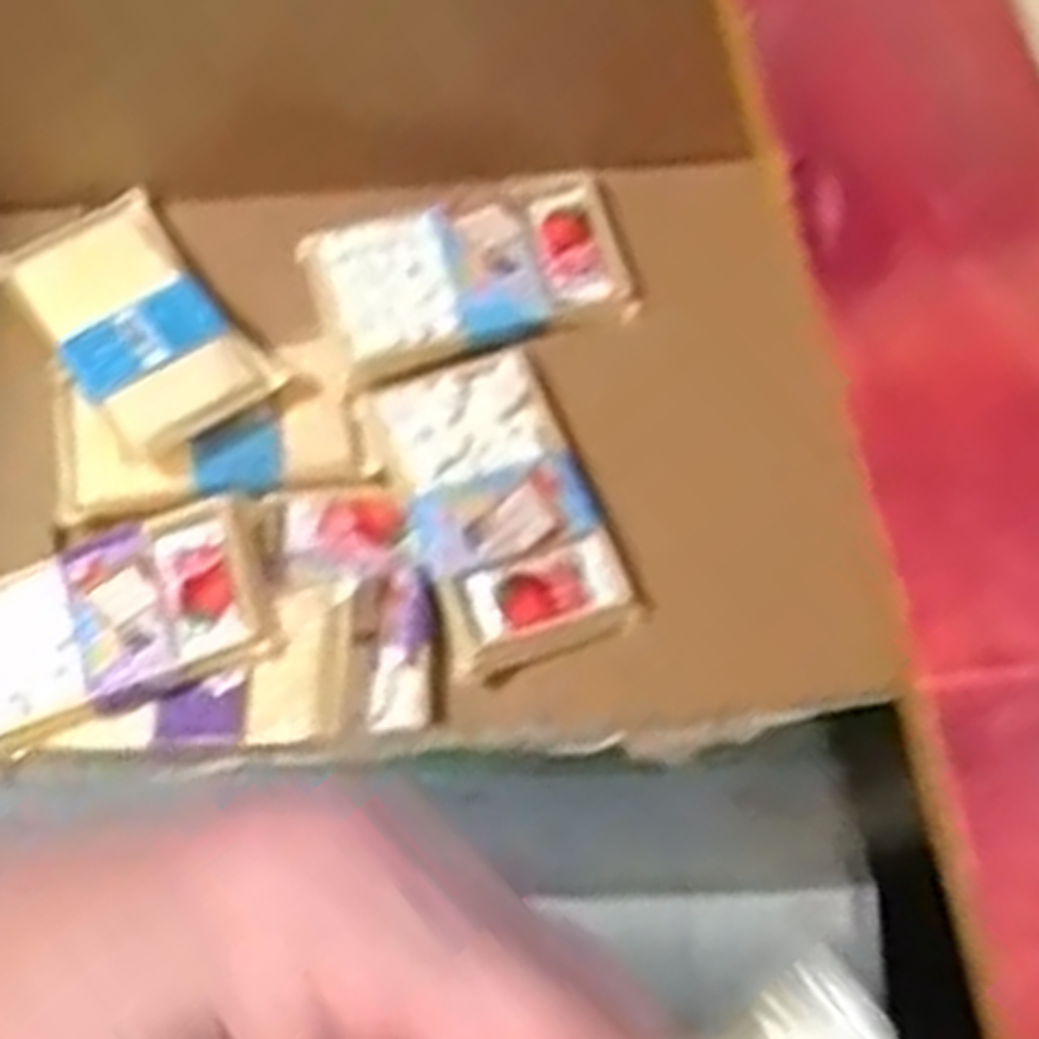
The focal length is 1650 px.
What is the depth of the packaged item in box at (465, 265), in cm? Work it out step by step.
Opposite edges: (319, 316), (617, 233)
Physical size ≈ 13.5 cm
Size in pixels = √((617 − 319)² + (316 − 233)²) = 309 px
Depth = focal length × physical size ÷ size in pixels = 1650 × 13.5 ÷ 309 = 72.1 cm
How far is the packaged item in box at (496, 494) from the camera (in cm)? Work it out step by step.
Opposite edges: (445, 367), (553, 653)
Physical size ≈ 12.5 cm
Size in pixels = √((553 − 445)² + (653 − 367)²) = 306 px
Depth = focal length × physical size ÷ size in pixels = 1650 × 12.5 ÷ 306 = 67.4 cm
